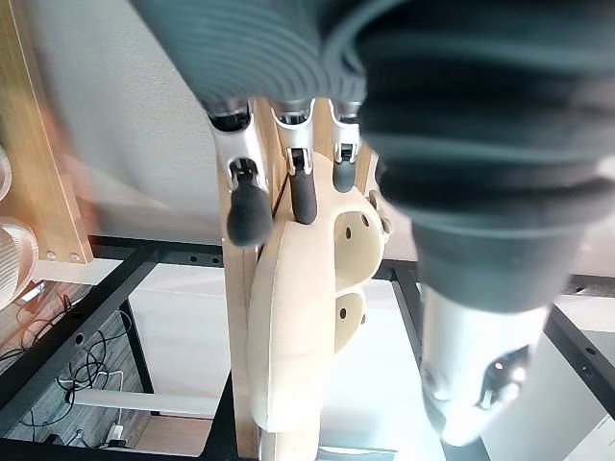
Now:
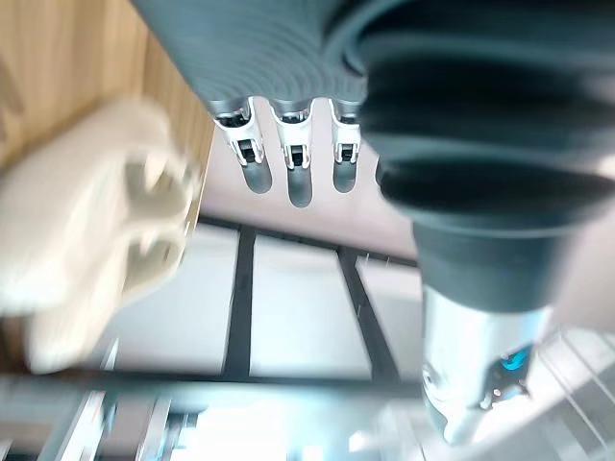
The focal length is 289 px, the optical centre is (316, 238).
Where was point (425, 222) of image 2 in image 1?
on the gripper
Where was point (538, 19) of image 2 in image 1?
on the gripper
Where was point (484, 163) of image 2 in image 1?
on the gripper
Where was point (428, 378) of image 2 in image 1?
on the gripper
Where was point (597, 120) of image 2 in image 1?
on the gripper
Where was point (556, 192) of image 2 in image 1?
on the gripper
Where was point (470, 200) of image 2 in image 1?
on the gripper
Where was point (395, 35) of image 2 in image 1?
on the gripper
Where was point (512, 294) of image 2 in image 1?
on the gripper
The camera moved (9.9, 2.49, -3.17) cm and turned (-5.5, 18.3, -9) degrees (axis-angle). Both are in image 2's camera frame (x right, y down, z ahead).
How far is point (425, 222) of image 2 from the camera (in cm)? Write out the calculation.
Match in image 1: it moves with the camera, so can't triangulate
Depth ≈ 5.3 cm
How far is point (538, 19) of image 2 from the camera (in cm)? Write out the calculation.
Match in image 1: it moves with the camera, so can't triangulate
Depth ≈ 3.3 cm
